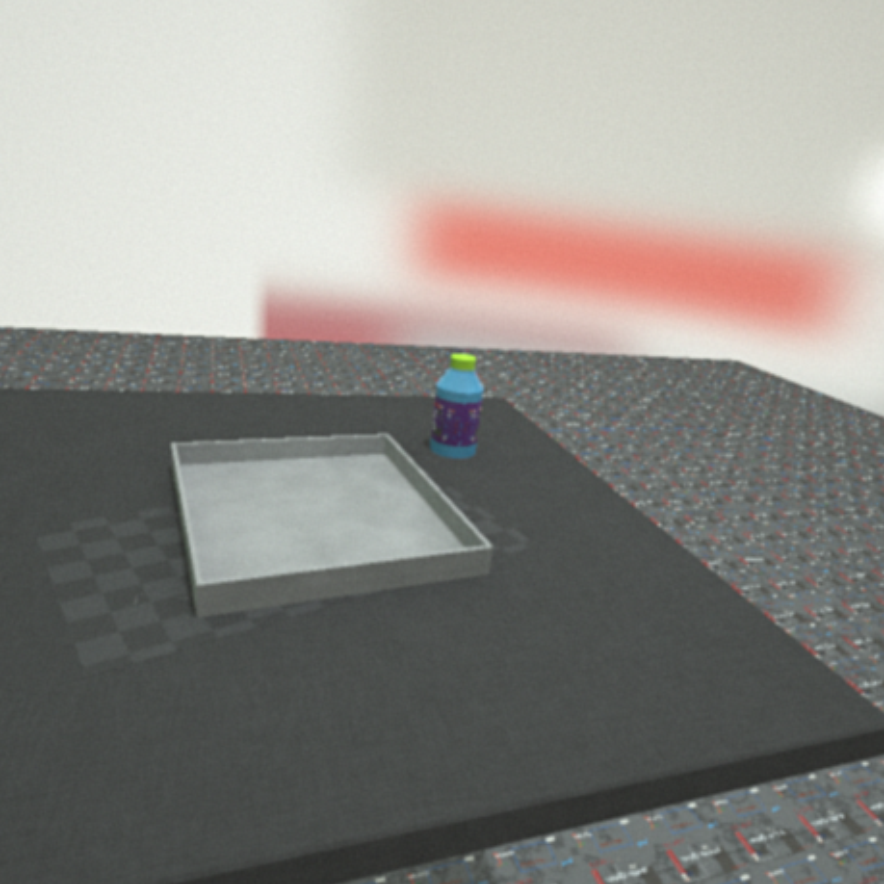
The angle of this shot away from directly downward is 70 degrees.
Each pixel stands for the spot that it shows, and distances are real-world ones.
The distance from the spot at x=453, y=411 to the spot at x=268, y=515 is 27 cm.
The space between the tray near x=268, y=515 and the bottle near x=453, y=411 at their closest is 6 cm.
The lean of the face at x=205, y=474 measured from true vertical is 90 degrees.
